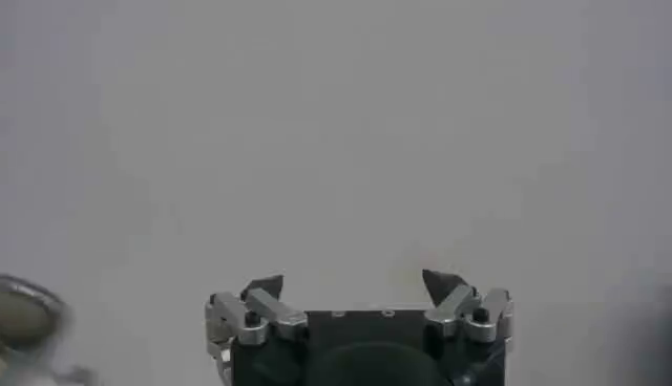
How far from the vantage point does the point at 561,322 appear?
1.823 ft

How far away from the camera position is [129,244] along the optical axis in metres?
0.494

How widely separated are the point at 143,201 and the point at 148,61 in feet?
0.656

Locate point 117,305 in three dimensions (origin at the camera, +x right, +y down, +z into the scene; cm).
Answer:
(-32.8, 16.0, 50.1)

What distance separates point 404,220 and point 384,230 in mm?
34

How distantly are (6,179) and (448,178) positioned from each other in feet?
2.089

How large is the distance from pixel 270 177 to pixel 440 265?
0.295 m

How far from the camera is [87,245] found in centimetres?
49.0

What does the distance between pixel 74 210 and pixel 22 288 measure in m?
0.132

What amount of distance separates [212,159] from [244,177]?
51mm

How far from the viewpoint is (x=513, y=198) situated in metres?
0.539

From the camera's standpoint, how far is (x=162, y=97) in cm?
48.2

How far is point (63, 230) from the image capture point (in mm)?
485

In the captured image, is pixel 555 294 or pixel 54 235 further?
pixel 555 294

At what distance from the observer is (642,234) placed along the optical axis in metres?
0.560

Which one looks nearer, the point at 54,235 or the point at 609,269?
the point at 54,235

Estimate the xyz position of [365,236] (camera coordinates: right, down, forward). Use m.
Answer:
(0.042, 0.059, 0.524)

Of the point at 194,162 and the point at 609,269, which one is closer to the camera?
the point at 194,162

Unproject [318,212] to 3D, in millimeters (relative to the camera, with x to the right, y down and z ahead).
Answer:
(-30, 22, 513)

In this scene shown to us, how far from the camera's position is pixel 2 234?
479 mm

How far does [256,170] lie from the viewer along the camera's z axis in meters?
0.501
